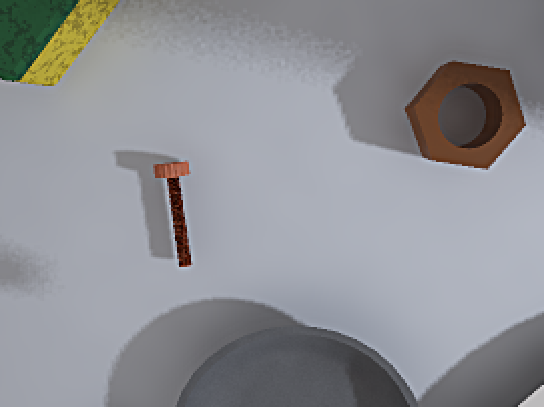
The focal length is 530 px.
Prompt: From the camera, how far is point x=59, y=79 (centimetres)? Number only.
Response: 19.1

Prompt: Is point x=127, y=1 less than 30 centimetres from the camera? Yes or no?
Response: yes

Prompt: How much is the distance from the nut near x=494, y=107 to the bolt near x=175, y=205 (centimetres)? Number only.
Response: 11.4

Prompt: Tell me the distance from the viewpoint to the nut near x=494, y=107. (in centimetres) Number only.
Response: 17.2

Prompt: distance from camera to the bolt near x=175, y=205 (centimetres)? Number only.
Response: 19.0

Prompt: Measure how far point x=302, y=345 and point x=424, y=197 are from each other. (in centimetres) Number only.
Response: 7.1

